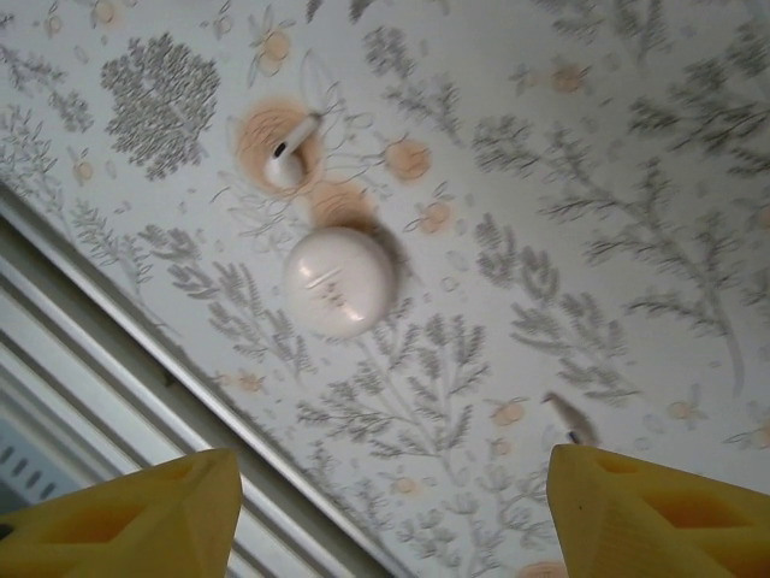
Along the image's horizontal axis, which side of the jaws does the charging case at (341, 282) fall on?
left
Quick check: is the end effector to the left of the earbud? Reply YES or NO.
NO
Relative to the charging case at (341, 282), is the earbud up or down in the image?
up
